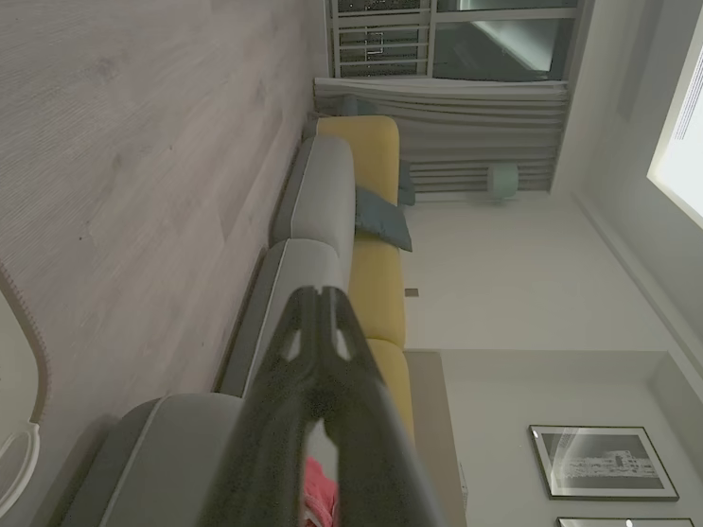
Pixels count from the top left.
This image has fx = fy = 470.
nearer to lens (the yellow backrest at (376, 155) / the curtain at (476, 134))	The yellow backrest.
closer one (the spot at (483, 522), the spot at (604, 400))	The spot at (483, 522).
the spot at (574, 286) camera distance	3.43 m.
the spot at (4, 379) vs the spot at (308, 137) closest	The spot at (4, 379).
